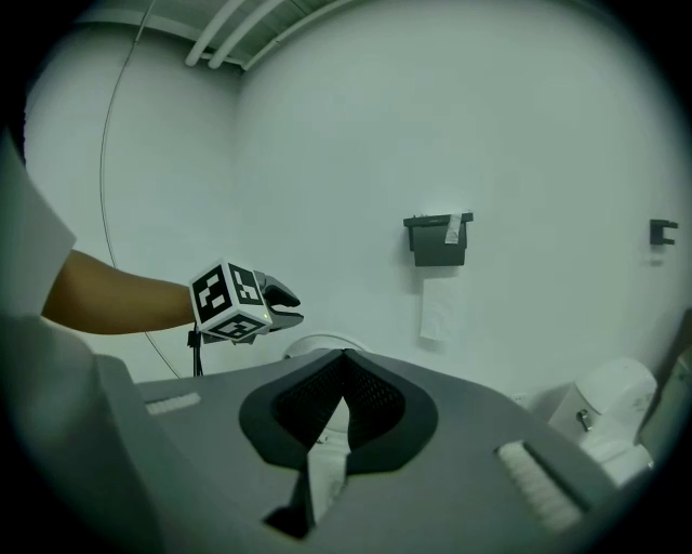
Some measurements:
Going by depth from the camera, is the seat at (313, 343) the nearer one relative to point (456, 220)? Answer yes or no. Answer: no
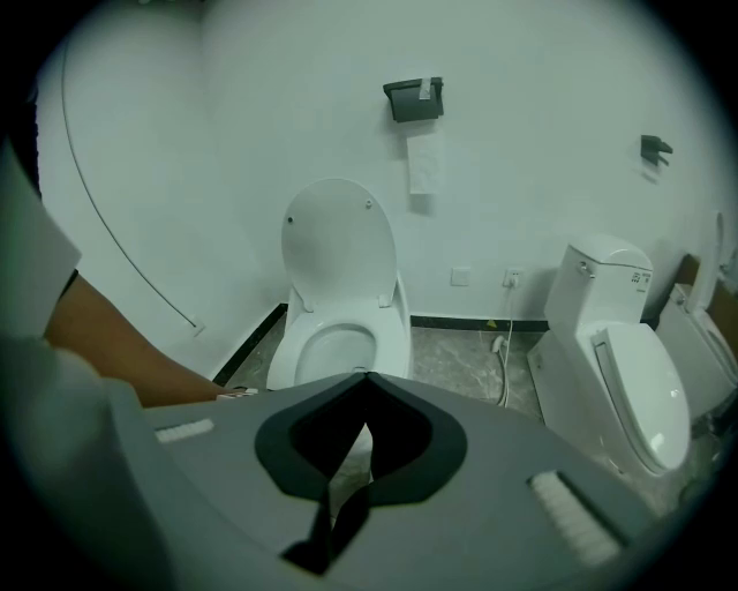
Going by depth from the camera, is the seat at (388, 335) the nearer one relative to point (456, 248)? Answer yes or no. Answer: yes
